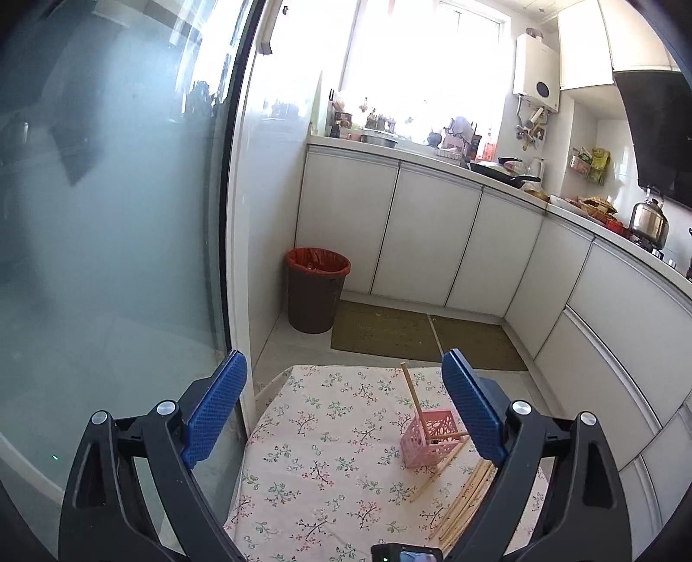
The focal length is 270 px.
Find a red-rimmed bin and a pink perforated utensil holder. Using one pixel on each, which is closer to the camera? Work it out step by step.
Red-rimmed bin: pixel (318, 272), depth ≈ 96.0 cm
Pink perforated utensil holder: pixel (419, 453), depth ≈ 37.0 cm
Compare the depths: 37.0 < 96.0
Answer: pink perforated utensil holder
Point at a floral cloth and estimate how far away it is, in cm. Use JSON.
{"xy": [328, 486], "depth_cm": 34.9}
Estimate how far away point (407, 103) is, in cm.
143.7
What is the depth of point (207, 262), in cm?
25.7
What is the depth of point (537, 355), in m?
1.00
